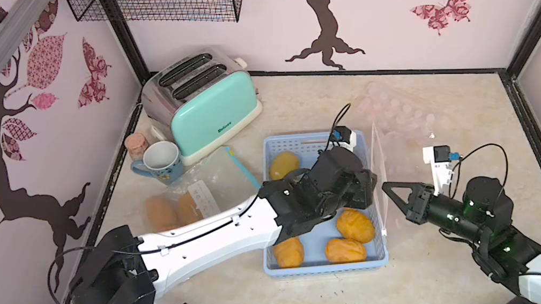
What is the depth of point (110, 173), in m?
1.06
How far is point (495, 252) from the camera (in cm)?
62.2
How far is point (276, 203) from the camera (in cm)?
55.7
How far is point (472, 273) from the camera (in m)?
0.85
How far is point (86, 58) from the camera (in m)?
0.97
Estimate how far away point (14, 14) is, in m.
0.71
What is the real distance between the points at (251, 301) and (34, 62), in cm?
66.1
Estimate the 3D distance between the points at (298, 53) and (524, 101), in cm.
72.4
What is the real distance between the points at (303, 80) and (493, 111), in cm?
57.4
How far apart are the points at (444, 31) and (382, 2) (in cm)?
23.5
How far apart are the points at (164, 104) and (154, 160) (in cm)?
13.8
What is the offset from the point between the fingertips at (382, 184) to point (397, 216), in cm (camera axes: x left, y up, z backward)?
-2.4, -5.7, 2.4
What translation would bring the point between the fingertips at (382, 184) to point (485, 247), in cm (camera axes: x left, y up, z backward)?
-13.7, -7.1, 15.0
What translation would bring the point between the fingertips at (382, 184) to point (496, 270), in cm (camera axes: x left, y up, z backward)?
-14.9, -10.1, 16.3
